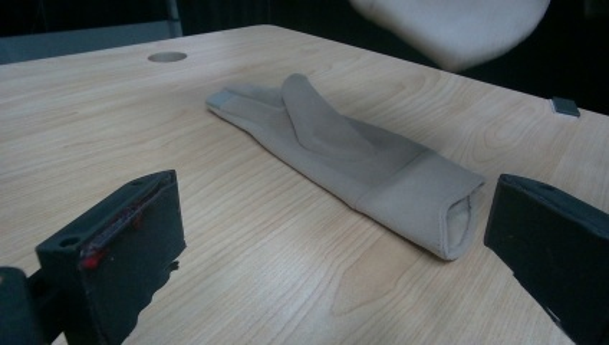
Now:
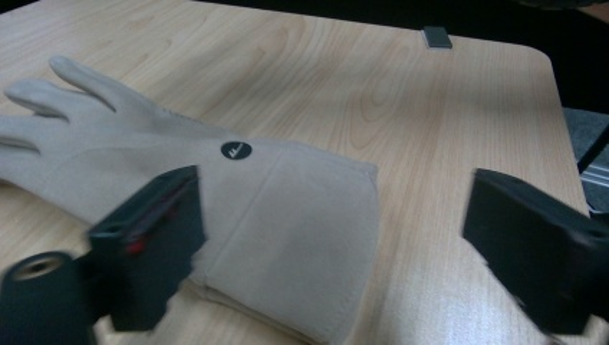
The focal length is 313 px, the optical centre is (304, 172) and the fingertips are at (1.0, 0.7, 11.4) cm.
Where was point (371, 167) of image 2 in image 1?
[480, 180]
